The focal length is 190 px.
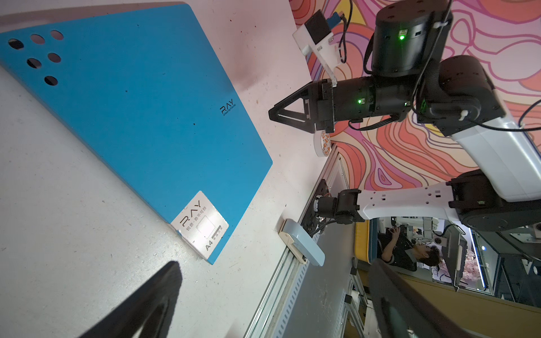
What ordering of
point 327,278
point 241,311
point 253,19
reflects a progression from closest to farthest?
point 241,311 < point 253,19 < point 327,278

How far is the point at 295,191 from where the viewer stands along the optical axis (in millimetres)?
534

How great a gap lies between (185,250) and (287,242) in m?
0.258

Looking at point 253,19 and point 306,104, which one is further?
point 253,19

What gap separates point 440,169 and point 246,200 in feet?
2.332

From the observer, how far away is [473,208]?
1.125ft

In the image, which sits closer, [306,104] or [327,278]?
[306,104]

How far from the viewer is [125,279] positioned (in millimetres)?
223

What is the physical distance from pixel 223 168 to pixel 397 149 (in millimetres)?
666

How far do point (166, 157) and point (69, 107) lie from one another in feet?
0.330

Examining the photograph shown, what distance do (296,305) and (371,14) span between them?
0.776m

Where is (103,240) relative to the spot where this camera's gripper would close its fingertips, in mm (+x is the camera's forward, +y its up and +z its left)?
(116, -26, 186)

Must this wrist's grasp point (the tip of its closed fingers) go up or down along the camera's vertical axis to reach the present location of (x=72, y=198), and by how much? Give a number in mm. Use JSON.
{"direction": "up", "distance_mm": 20}

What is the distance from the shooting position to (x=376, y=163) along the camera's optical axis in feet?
2.541

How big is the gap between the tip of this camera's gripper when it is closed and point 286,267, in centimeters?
43.3

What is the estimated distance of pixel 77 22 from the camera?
7.75 inches

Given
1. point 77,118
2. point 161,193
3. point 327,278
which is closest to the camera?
point 77,118

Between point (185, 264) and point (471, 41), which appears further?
point (471, 41)

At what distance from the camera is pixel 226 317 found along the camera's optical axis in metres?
0.334

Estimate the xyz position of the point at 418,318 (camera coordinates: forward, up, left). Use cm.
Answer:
(6.4, -4.8, -5.0)

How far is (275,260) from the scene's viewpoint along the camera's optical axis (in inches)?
17.77

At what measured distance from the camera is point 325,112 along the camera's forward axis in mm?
269

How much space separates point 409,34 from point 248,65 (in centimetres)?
29.7

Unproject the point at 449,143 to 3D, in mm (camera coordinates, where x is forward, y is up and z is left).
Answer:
(607, 70, -571)

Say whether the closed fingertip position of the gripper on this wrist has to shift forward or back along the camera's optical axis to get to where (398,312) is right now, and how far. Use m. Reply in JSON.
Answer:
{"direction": "back", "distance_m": 0.020}

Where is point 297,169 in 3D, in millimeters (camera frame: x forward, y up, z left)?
(550, -9, -75)

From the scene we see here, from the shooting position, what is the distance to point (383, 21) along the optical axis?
211 millimetres
